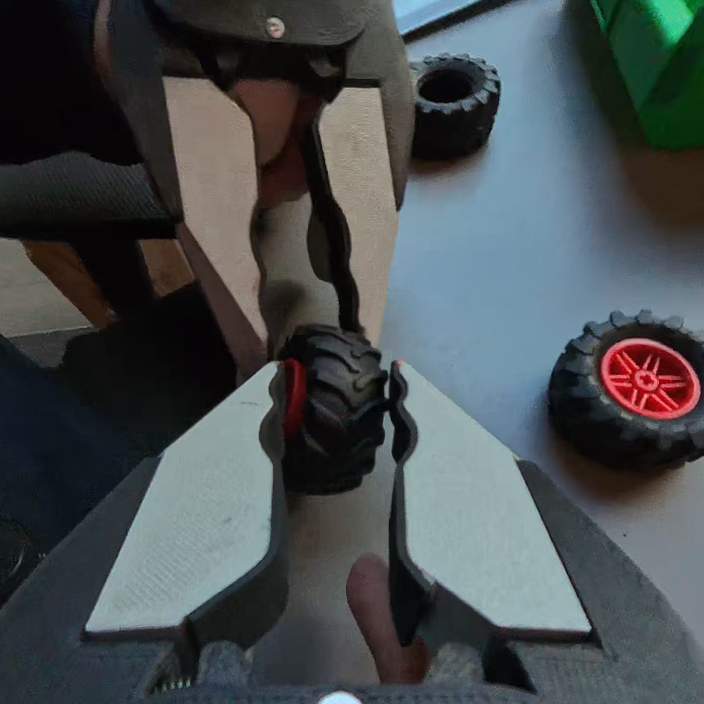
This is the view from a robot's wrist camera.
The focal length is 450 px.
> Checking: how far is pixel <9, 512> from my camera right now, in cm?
16.0 centimeters
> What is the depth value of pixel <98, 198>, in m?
0.311 meters
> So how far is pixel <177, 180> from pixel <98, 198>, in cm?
21.0 centimeters
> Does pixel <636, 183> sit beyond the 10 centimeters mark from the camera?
yep
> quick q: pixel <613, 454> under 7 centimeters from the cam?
nope
